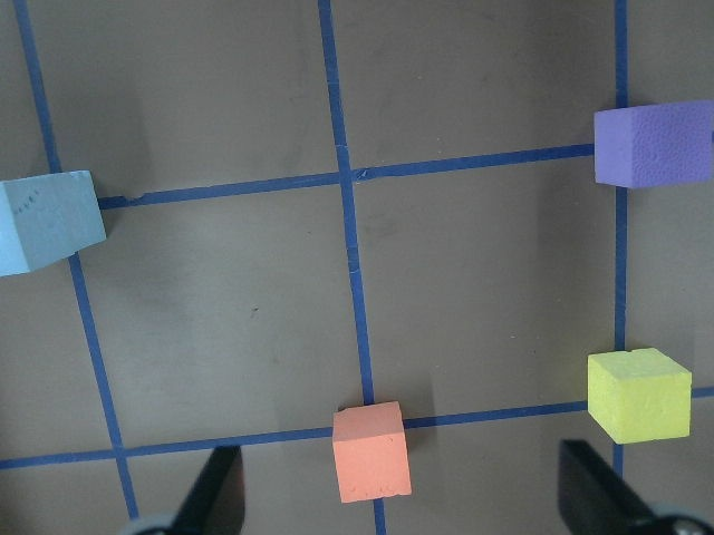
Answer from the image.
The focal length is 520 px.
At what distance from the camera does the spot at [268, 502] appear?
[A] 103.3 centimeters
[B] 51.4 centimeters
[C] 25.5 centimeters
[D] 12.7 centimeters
[B] 51.4 centimeters
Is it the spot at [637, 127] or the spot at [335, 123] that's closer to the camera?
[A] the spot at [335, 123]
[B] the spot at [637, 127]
[B] the spot at [637, 127]
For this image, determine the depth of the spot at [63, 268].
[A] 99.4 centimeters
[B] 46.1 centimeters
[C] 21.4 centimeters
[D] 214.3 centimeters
[B] 46.1 centimeters
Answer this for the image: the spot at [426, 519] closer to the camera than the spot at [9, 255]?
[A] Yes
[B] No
[B] No
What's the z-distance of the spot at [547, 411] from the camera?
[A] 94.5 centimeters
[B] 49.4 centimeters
[B] 49.4 centimeters
